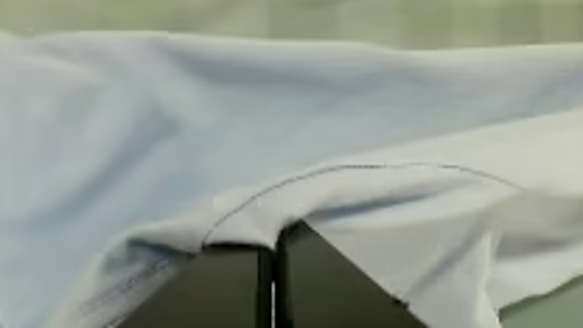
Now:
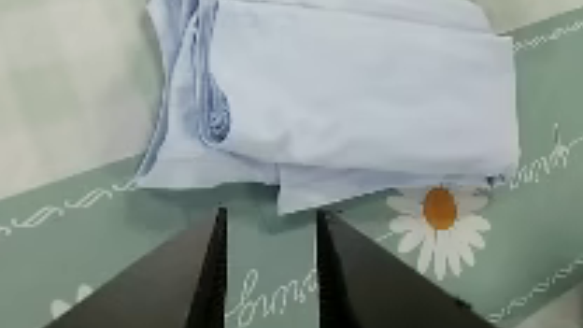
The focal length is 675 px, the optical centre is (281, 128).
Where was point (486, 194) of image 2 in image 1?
out of view
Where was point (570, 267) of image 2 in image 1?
out of view
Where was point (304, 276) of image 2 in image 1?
out of view
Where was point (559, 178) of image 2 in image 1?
out of view
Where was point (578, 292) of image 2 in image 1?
out of view
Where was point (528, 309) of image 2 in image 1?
out of view
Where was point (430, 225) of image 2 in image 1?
out of view
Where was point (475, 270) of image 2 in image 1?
out of view
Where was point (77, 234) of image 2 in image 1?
out of view
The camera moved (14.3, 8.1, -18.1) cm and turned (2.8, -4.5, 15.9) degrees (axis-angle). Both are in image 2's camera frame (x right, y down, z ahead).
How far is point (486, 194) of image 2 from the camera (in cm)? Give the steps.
Same point in image 1: out of view, so can't triangulate
Estimated depth ~ 63.2 cm
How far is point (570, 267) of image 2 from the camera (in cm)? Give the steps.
Same point in image 1: out of view, so can't triangulate
Estimated depth ~ 67.5 cm
